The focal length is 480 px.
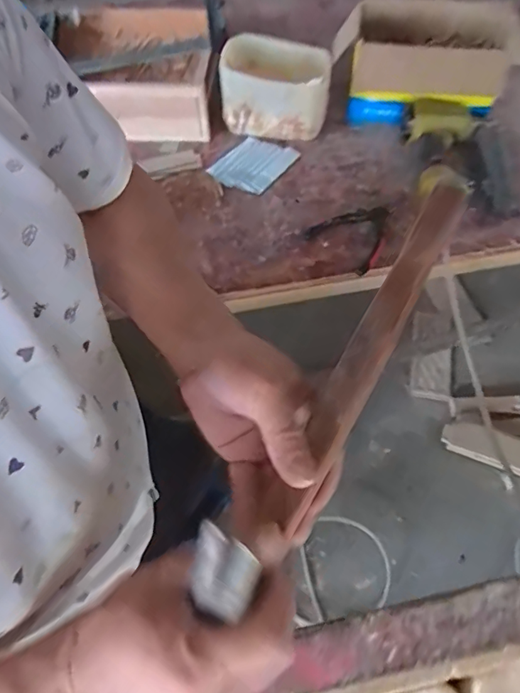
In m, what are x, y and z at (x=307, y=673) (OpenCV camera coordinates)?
(0.040, 0.276, 0.404)

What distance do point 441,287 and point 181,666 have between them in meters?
1.509

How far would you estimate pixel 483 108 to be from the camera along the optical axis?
0.810 metres

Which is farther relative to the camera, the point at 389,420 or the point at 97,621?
the point at 389,420

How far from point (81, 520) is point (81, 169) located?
0.237 metres

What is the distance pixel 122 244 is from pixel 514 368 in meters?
1.422

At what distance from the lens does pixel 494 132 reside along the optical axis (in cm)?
81.4

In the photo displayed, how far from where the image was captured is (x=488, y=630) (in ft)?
1.373

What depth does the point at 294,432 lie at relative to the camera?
0.933 ft

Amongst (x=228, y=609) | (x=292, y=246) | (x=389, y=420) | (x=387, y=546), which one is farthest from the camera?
(x=389, y=420)

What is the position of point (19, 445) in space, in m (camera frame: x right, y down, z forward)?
(-0.121, 0.050, 0.241)

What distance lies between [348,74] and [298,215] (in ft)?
0.925

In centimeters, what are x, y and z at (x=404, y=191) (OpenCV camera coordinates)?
(23.8, -25.6, 79.2)

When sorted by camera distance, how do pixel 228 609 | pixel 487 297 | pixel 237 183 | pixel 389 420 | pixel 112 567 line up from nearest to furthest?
pixel 228 609, pixel 112 567, pixel 237 183, pixel 389 420, pixel 487 297

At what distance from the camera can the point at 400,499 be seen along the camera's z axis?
50.98 inches

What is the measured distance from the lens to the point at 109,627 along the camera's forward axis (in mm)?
242

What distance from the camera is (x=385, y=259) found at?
2.248ft

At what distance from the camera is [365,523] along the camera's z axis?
1.247 m

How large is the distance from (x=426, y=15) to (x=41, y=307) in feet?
2.949

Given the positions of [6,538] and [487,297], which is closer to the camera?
[6,538]

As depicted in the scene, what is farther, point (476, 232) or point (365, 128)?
point (365, 128)

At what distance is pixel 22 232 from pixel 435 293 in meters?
1.530

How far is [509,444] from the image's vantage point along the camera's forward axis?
1.337m
